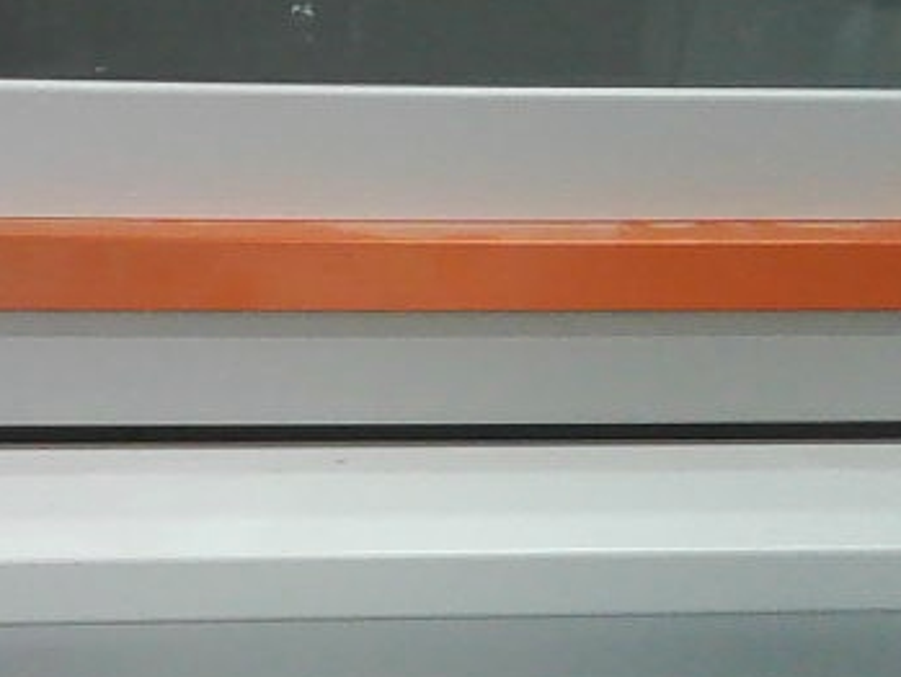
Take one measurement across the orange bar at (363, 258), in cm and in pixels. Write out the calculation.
True size ≈ 2.4 cm
Endpoints: (363, 308), (364, 223)
Size in pixels = √((364 − 363)² + (308 − 223)²) = 85 px
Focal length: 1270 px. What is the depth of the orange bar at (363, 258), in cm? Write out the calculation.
Distance from the camera = focal length × true size ÷ size in pixels = 1270 × 2.4 ÷ 85 = 35.9 cm
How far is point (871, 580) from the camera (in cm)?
35.2
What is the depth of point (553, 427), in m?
0.390
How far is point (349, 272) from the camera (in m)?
0.345
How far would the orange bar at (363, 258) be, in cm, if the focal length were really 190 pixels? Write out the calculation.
Distance from the camera = focal length × true size ÷ size in pixels = 190 × 2.4 ÷ 85 = 5.4 cm
